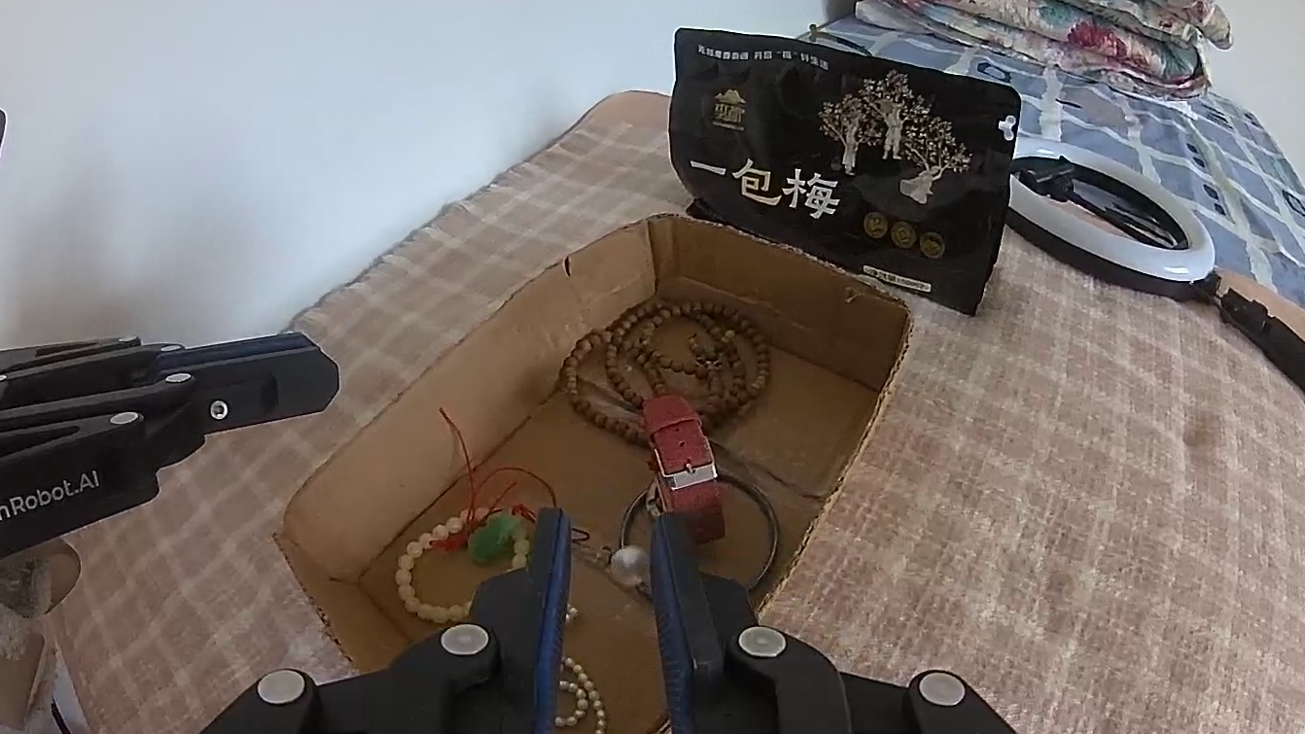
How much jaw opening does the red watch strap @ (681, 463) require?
It measures about 23 mm.

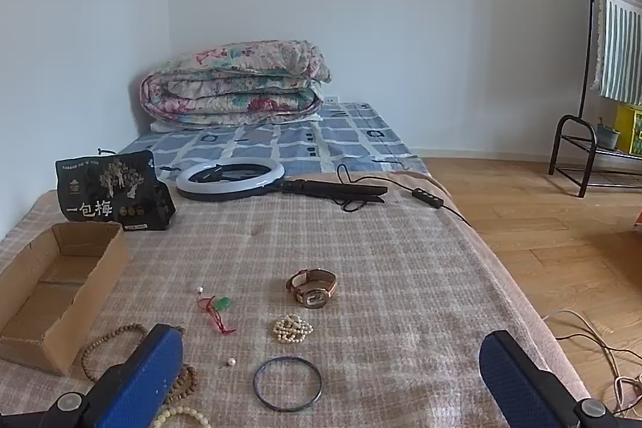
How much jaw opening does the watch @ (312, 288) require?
It measures about 63 mm.

